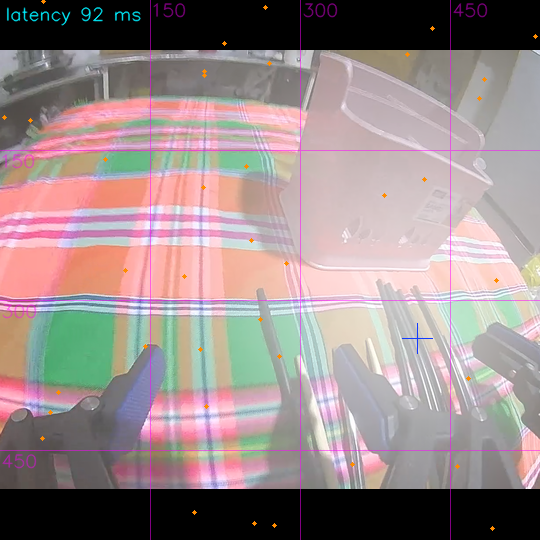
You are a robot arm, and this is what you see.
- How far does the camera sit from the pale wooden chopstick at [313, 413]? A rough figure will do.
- That's 13 centimetres.
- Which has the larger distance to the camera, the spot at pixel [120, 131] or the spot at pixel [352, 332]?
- My answer is the spot at pixel [120, 131].
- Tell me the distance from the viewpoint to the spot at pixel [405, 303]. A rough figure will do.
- Estimated at 19 centimetres.
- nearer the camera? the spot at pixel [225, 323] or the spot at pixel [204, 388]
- the spot at pixel [204, 388]
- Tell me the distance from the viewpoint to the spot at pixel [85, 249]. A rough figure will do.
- Maybe 15 centimetres.
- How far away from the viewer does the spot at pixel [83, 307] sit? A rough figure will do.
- Roughly 13 centimetres.
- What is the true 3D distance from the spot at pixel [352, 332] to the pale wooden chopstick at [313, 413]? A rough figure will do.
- Roughly 6 centimetres in a straight line.
